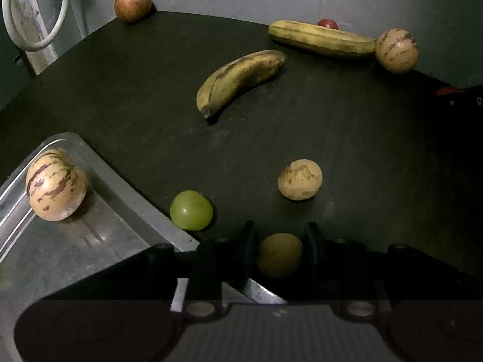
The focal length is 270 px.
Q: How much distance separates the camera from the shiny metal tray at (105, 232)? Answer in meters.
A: 0.16 m.
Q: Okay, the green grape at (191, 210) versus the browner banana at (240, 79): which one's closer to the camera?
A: The green grape.
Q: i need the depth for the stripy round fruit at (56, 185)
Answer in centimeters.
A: 13 cm.
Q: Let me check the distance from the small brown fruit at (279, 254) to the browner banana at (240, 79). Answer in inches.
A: 6 in.
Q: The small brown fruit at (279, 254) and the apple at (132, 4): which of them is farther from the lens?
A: The apple.
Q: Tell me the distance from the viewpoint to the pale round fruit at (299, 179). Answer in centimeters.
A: 17 cm.
